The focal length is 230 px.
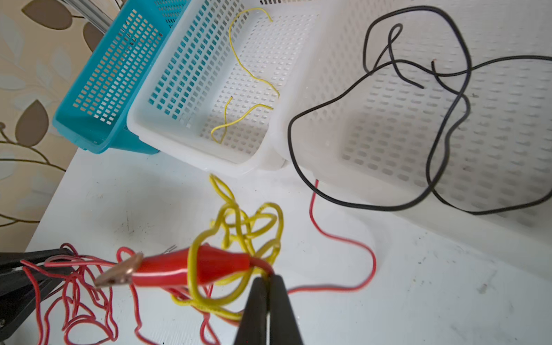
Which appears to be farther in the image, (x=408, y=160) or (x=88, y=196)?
(x=88, y=196)

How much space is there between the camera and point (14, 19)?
501mm

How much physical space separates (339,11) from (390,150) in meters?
0.15

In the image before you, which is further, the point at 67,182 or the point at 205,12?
the point at 67,182

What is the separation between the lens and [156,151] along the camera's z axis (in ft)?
1.43

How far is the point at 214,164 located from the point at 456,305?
247mm

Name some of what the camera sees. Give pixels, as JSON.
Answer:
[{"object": "alligator clip", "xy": [164, 269]}, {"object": "black cable", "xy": [290, 134]}]

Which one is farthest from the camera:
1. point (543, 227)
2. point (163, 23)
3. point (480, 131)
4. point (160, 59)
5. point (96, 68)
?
point (163, 23)

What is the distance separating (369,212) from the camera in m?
0.26

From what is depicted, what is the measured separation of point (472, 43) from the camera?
265 mm

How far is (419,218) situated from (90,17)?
0.88 metres

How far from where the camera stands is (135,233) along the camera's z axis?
404mm

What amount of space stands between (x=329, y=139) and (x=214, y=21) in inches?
11.65

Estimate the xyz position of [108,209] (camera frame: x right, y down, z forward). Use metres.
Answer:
(-0.332, 0.068, 0.457)

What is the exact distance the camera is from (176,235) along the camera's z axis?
0.36 metres

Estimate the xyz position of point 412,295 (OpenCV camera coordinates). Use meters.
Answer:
(0.125, 0.105, 0.228)

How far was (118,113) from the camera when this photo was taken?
21.06 inches

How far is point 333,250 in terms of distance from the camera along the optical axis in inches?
10.52
